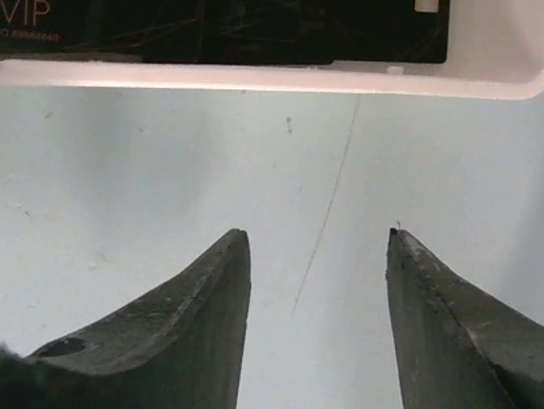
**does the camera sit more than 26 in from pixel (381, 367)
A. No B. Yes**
A. No

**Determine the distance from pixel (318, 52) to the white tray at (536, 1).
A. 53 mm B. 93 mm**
B. 93 mm

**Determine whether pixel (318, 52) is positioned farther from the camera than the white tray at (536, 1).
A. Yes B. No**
A. Yes

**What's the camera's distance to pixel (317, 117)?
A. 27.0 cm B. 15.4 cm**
A. 27.0 cm

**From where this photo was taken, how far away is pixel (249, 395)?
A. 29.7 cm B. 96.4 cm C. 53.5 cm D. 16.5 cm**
A. 29.7 cm

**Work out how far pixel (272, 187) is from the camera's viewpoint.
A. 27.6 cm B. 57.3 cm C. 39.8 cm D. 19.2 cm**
A. 27.6 cm

